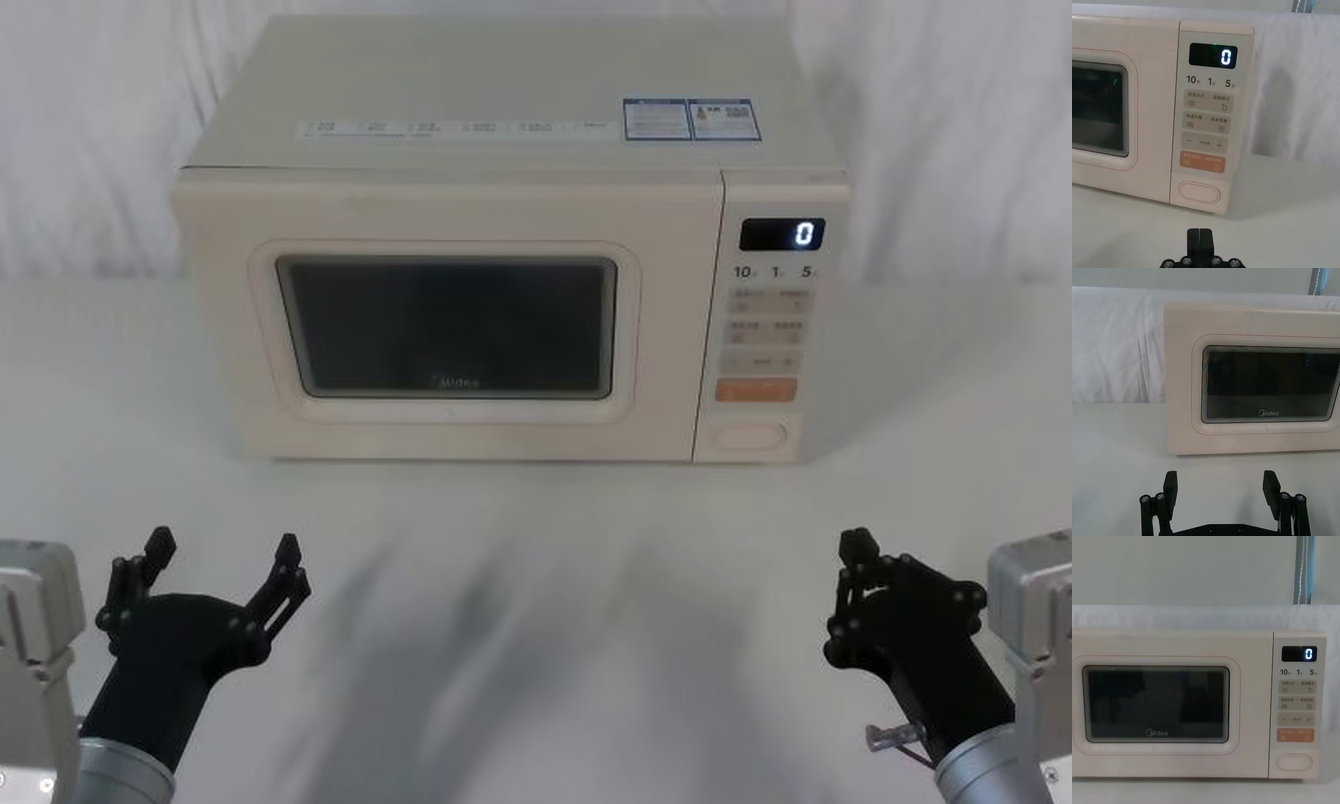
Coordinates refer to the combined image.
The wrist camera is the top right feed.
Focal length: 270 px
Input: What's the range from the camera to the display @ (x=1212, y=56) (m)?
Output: 0.290 m.
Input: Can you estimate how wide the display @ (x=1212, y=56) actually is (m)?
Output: 0.023 m.
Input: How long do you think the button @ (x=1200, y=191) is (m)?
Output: 0.056 m.
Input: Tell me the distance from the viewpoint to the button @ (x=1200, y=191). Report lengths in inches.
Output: 14.0 in.
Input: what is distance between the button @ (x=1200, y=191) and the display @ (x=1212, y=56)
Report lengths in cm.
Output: 17.4 cm.
